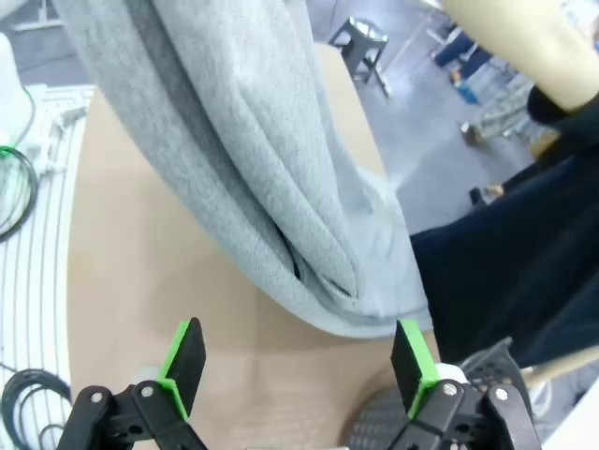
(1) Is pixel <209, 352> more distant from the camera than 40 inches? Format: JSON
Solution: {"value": false}
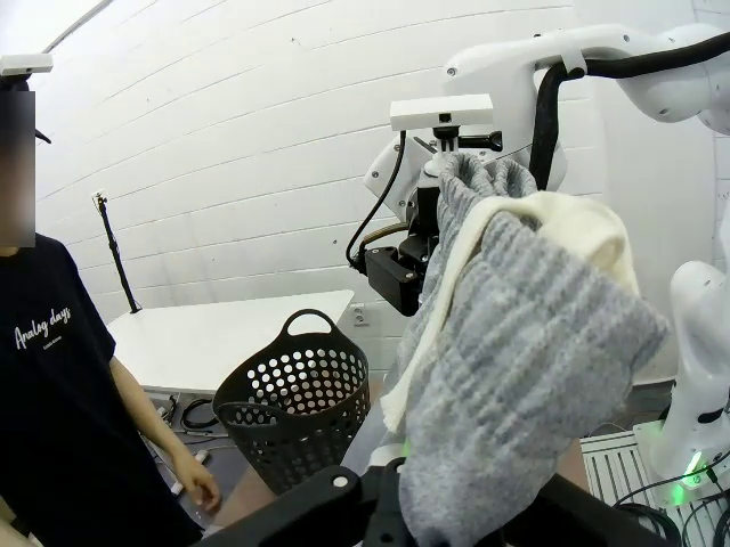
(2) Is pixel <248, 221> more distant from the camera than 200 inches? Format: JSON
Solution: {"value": false}
